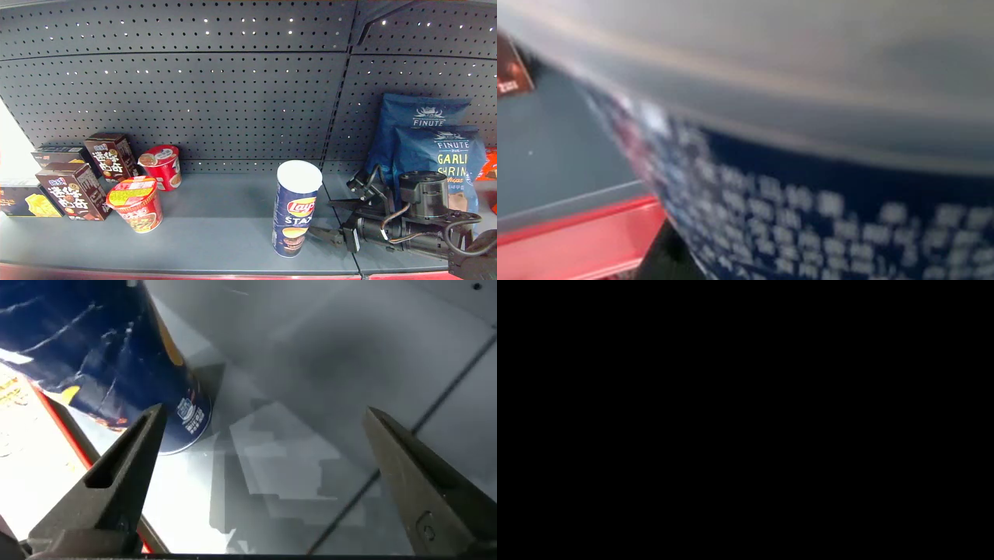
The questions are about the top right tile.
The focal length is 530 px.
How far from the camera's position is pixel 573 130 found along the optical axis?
349 mm

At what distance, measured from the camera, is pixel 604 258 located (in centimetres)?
31.2

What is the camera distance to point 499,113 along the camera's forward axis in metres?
0.366

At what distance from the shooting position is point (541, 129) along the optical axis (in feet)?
1.159

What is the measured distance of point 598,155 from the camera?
1.093 ft

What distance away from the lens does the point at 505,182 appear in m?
0.325

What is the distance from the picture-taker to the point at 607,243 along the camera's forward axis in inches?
12.17

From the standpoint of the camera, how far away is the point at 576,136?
0.346 meters

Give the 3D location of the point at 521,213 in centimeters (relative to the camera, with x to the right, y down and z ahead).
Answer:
(-12.1, 4.0, 30.8)

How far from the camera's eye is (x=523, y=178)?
1.071 feet
